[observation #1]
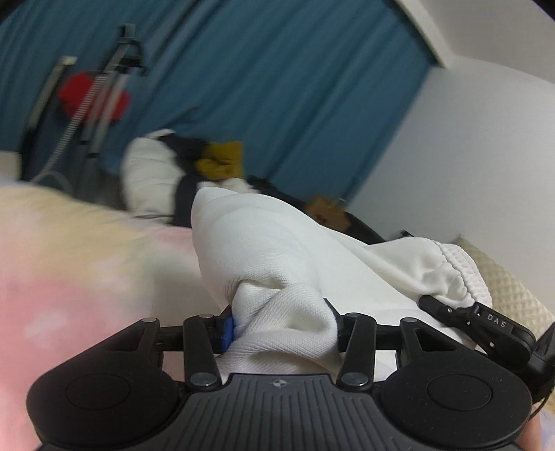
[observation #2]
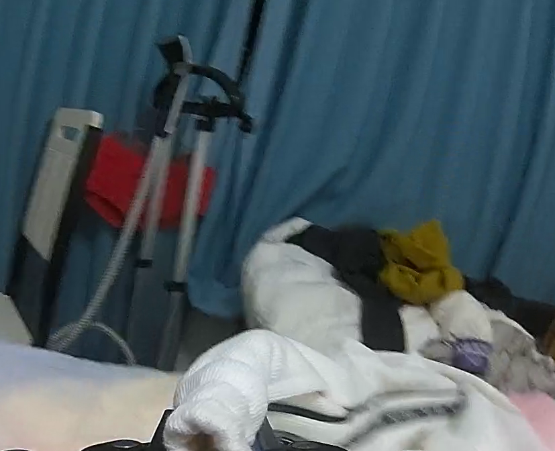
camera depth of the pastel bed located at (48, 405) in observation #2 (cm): 43
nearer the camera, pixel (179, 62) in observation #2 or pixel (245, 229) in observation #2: pixel (179, 62) in observation #2
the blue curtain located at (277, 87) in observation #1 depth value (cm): 146
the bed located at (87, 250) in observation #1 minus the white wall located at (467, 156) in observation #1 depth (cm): -107
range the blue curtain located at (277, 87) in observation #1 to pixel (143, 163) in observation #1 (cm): 98
